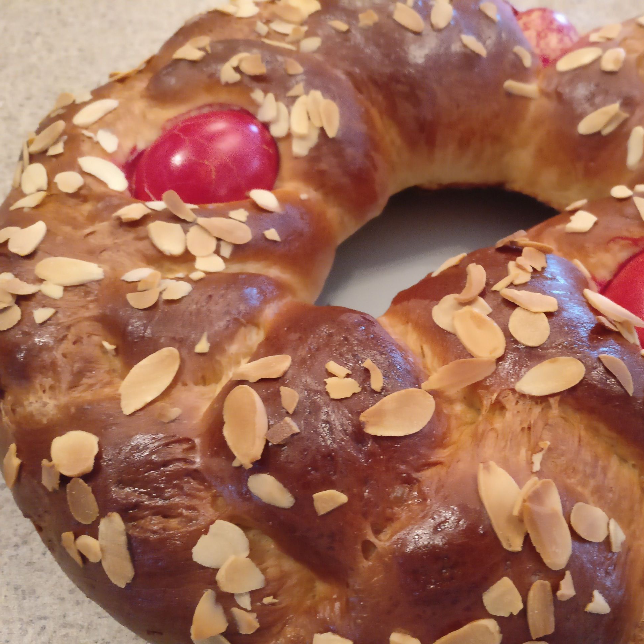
<question>How far back from the lens is the red dyed egg at (209, 159)?</question>
<answer>About 28.6 cm</answer>
<question>Is the point at (293, 230) or is the toasted almond flake at (502, 505) the farther one from the camera?</question>
<answer>The point at (293, 230)</answer>
<question>From the camera, how far is the point at (189, 444)?</question>
<answer>About 23.7 cm</answer>
